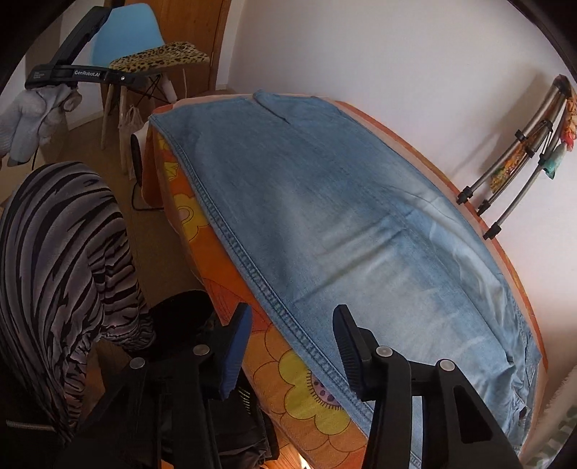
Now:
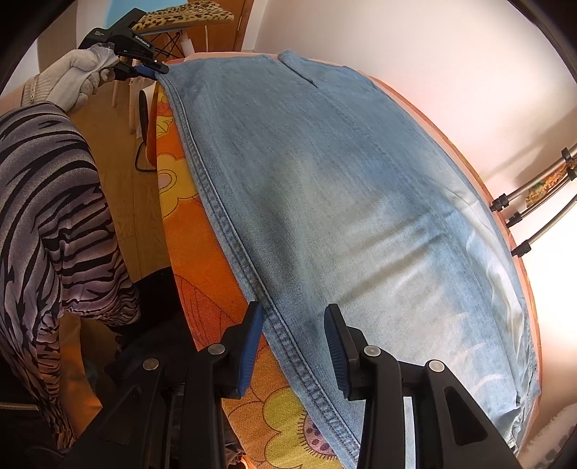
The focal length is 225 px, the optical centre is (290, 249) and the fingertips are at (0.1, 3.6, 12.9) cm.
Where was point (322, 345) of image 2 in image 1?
[311, 314]
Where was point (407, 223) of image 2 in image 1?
[371, 226]
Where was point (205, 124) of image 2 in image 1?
[208, 169]
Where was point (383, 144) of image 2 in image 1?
[348, 165]
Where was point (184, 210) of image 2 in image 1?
[203, 234]
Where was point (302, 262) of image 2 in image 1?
[292, 262]
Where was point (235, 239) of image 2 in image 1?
[242, 251]
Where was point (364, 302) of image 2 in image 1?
[341, 284]
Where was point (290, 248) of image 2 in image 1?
[282, 253]
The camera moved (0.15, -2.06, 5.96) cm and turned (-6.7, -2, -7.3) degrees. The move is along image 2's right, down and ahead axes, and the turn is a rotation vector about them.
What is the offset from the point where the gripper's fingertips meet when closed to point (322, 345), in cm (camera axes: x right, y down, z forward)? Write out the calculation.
Same point in image 1: (311, 314)
Lens distortion: small
Without the rotation = (311, 314) rotated by (6.7, 2, 7.3) degrees = (312, 289)
Shift in y = 289 - 345 = -56 px
Pixels from centre = 289 - 249 = 40 px
Depth = (focal length · move down - pixels from centre · move ahead) / shift = (225 · (-2.06) - 40 · 5.96) / (-56) = (-463.5 - 238.4) / (-56) = -701.9 / (-56) = 12.5 cm
Right of the camera ≈ 1.9 cm
Down from the camera ≈ 5.7 cm
Offset = (right, down, depth) - fingertips = (1.9, 5.7, 12.5) - (0.1, 3.6, 12.9) = (1.8, 2.1, -0.4) cm
Would closing now pinch that exact spot? no
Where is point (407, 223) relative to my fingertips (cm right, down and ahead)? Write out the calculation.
Same point in image 1: (371, 226)
Lens distortion: too large to triangulate
Depth by eye ≈ 18.2 cm
Right of the camera ≈ 10.5 cm
Down from the camera ≈ -2.3 cm
Offset = (right, down, depth) - fingertips = (10.5, -2.3, 18.2) - (0.1, 3.6, 12.9) = (10.4, -5.9, 5.3) cm
Would closing now pinch that exact spot? no
